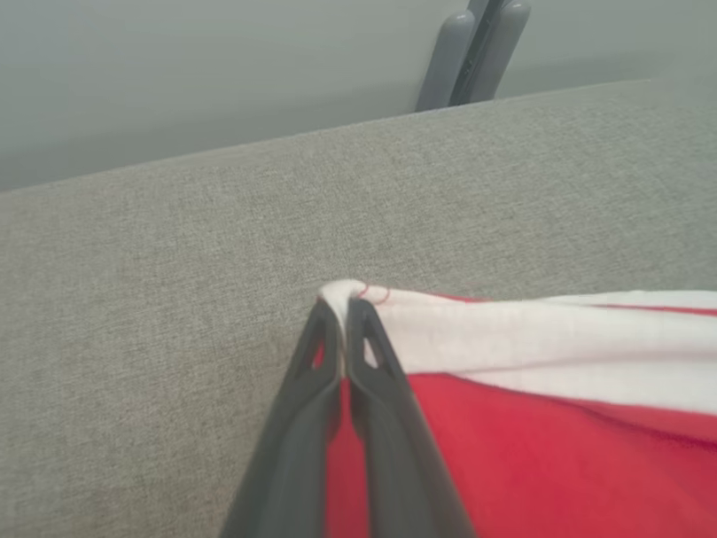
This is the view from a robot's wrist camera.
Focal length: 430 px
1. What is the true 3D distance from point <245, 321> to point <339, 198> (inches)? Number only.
2.7
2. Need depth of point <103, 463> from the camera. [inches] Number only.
5.0
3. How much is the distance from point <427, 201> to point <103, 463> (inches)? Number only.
6.1
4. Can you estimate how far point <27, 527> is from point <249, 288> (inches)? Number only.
3.8
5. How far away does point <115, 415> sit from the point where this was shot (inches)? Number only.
5.3
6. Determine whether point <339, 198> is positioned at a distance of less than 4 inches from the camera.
No
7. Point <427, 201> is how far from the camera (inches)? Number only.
7.7
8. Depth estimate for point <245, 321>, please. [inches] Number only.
6.1
